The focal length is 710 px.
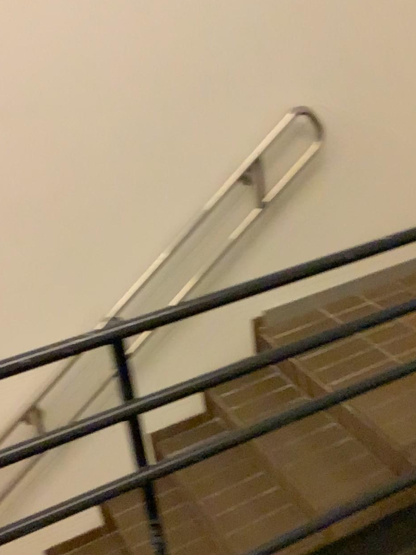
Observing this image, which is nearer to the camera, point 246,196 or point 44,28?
point 44,28

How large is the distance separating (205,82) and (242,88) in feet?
0.50

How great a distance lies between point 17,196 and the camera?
242 cm

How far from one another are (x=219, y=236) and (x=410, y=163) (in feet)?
3.12

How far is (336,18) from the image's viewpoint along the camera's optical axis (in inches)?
107

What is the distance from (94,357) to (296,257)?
0.95 m

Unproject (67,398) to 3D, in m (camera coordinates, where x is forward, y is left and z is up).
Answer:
(2.73, 0.54, -0.47)

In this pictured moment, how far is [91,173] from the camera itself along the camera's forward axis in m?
2.51

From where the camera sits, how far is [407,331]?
2.77 m

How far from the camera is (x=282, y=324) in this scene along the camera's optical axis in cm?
300

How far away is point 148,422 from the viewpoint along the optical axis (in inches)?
117

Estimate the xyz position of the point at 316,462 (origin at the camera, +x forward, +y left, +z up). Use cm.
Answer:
(253, -39, -67)

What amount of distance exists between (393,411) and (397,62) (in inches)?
55.5

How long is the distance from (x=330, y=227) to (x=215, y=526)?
1.32 meters

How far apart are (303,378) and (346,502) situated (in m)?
0.90

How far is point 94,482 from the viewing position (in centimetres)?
288

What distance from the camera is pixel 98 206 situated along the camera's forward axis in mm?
2566

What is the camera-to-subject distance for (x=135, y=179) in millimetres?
2594

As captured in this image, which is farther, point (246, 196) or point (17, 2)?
point (246, 196)

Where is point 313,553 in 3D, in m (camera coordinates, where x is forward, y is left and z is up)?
(1.88, -0.29, -0.75)
